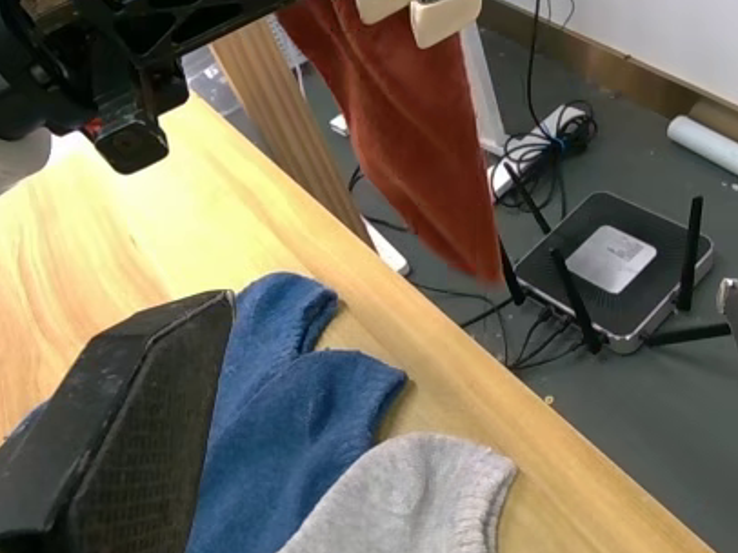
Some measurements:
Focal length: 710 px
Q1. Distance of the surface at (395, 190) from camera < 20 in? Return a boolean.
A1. True

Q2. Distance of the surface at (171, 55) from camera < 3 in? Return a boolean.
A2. False

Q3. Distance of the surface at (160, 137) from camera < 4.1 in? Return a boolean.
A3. False

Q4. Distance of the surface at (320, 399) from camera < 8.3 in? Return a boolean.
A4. False

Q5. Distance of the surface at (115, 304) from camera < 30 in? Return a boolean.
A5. True

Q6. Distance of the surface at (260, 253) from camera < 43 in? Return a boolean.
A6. True

